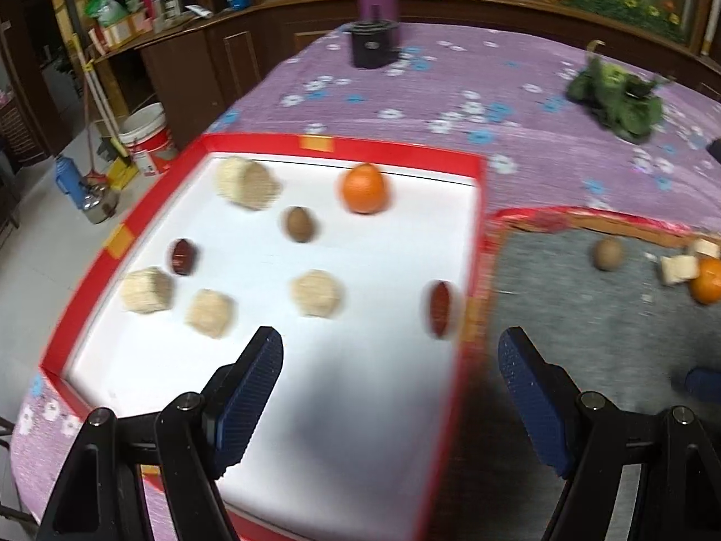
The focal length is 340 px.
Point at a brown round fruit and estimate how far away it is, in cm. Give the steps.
Position in the image: (300, 225)
Edge pixels: (290, 208), (309, 241)
Size in pixels = √((309 − 290)² + (241 − 208)²) = 38 px
Physical size ≈ 2.4 cm
Distance from the camera = focal length × physical size ÷ size in pixels = 340 × 2.4 ÷ 38 = 21.5 cm
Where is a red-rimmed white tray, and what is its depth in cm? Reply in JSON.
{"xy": [334, 485], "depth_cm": 12.8}
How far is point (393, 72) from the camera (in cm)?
41.4
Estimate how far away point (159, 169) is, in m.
1.506
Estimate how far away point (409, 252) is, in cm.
21.7
